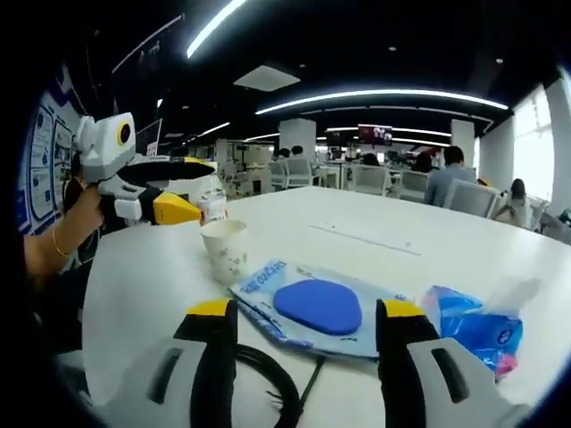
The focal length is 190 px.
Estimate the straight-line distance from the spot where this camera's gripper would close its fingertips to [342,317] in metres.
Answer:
0.08

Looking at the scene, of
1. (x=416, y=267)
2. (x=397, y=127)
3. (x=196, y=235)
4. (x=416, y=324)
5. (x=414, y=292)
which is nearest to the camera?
(x=416, y=324)

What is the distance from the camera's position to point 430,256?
13.15 inches

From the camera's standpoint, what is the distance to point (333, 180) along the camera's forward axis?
3.96 metres

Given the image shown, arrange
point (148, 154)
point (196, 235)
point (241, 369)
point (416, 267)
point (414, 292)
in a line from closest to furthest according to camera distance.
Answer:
1. point (241, 369)
2. point (414, 292)
3. point (416, 267)
4. point (196, 235)
5. point (148, 154)

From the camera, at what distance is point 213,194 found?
30.4 centimetres

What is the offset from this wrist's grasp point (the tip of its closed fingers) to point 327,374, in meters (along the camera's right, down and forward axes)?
(0.012, 0.090, 0.003)

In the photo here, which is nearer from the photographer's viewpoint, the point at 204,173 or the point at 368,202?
the point at 204,173

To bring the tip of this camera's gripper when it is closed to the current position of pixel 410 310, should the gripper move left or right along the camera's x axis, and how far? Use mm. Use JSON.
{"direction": "right", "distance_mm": 47}

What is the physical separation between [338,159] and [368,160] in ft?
4.60

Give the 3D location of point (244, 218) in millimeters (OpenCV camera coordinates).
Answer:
(-184, 2, 577)

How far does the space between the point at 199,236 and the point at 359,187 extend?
249.8 cm

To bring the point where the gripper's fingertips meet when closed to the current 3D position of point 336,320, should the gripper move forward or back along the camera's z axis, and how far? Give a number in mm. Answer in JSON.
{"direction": "forward", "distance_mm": 54}

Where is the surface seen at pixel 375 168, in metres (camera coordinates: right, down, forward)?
(1.002, -0.681, 2.421)

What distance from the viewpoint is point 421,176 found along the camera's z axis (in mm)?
2170

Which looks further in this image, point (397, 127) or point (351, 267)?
point (397, 127)

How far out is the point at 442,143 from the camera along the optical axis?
4.22 metres

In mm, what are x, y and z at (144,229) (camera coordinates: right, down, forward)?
(-515, 37, 453)

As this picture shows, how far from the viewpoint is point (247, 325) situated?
0.19m

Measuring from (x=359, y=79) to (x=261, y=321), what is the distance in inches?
174.09

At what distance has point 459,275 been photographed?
25.4 cm

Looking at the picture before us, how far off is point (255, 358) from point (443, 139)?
6389 millimetres

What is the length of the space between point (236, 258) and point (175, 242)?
24.9cm

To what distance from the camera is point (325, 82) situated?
11.124ft

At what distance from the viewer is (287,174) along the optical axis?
11.243 ft

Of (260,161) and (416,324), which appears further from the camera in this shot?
(260,161)

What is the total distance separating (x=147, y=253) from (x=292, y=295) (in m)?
0.36
